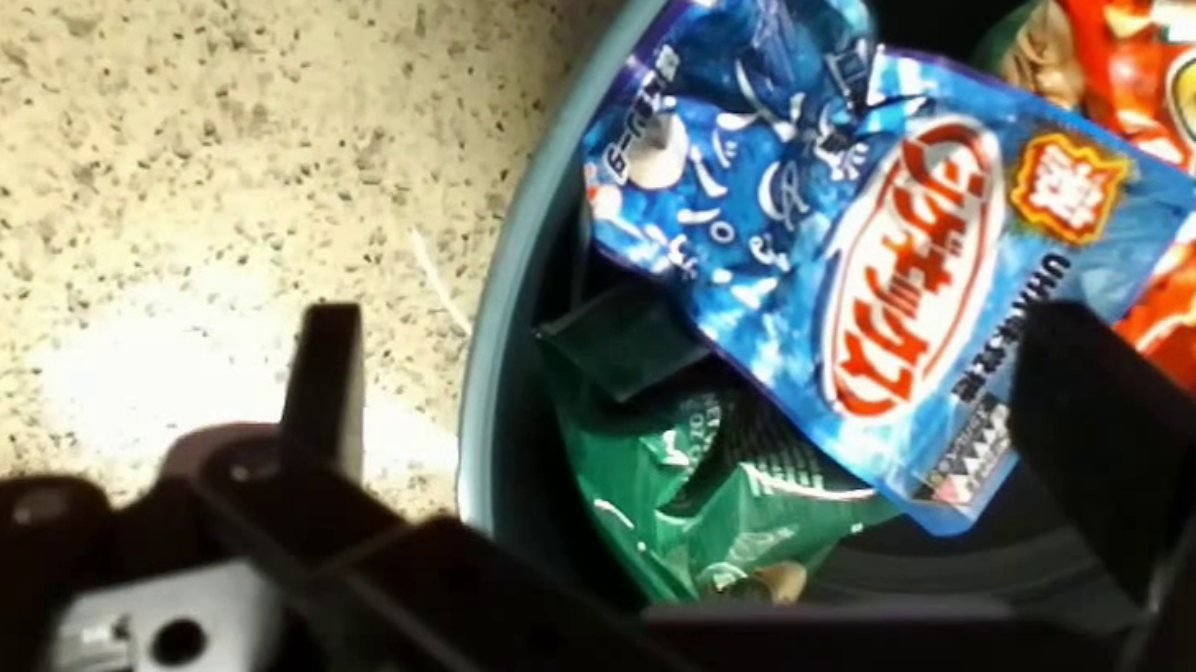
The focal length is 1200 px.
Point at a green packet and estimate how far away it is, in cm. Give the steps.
Location: (723, 503)
Endpoints: (609, 542), (749, 386)
Span in the image = √((749 − 609)² + (542 − 386)²) = 210 px
True span ≈ 4.6 cm
Distance = focal length × true span / span in the image = 1200 × 4.6 / 210 = 26.3 cm
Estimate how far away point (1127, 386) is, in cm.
13.6
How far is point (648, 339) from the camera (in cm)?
27.0
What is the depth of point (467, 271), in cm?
34.1
